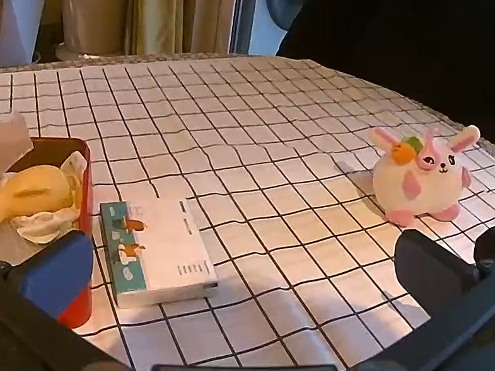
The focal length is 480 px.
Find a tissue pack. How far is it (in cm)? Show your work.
Position in the image: (158, 251)
Edge pixels: (104, 254), (201, 237)
Size in pixels = √((201 - 104)² + (254 - 237)²) = 98 px
Actual size ≈ 8.5 cm
Distance from the camera = focal length · actual size / size in pixels = 480 · 8.5 / 98 = 41.6 cm
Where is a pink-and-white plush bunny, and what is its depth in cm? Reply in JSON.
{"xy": [423, 178], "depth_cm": 46.1}
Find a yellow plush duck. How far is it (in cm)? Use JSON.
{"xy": [23, 200], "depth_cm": 34.7}
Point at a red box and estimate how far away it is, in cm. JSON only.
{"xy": [84, 181], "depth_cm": 38.8}
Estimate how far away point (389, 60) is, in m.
0.964
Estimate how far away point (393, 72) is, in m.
0.956
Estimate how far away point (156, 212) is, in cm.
42.7
